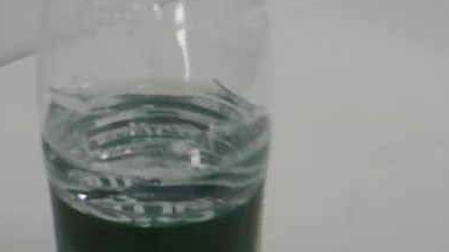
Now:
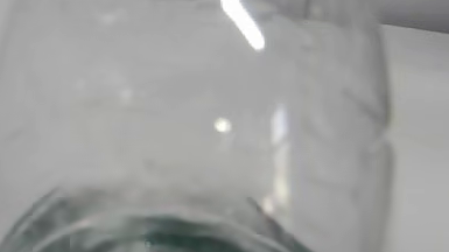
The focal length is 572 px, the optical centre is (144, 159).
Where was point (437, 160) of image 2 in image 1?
out of view
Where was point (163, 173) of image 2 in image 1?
out of view
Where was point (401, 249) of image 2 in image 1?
out of view
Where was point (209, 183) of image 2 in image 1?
out of view
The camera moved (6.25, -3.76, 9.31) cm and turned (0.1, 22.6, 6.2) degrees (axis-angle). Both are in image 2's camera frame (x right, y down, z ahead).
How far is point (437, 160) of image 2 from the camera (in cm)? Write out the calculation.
Same point in image 1: out of view, so can't triangulate
Estimated depth ≈ 34.2 cm
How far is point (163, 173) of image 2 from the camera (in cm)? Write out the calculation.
Same point in image 1: out of view, so can't triangulate
Estimated depth ≈ 28.4 cm
